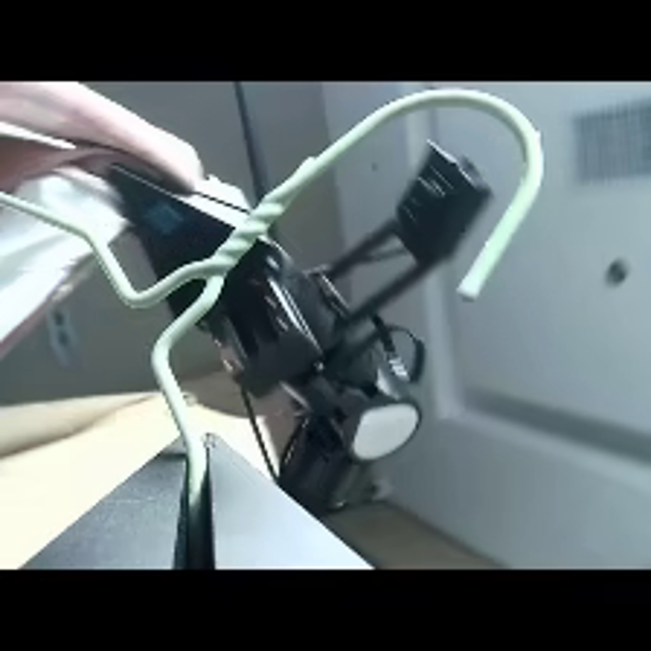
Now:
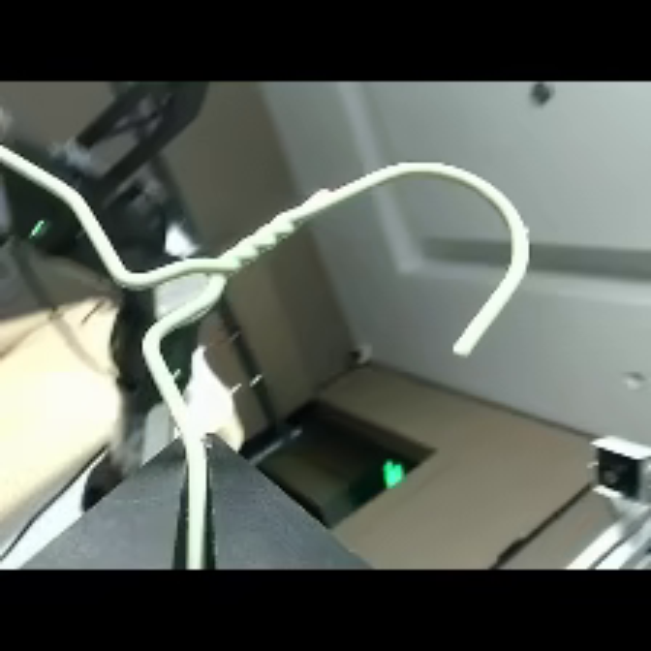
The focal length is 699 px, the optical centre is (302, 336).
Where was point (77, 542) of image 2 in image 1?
on the gripper
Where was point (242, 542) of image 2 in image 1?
on the gripper
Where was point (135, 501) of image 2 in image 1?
on the gripper
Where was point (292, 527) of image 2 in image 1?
on the gripper
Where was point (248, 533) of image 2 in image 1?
on the gripper
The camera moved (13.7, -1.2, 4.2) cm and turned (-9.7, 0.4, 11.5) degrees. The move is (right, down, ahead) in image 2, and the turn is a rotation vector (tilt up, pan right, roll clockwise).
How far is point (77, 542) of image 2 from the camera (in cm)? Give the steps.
Same point in image 1: it moves with the camera, so can't triangulate
Estimated depth: about 10.5 cm
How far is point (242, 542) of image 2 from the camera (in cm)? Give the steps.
Same point in image 1: it moves with the camera, so can't triangulate
Estimated depth: about 10.7 cm
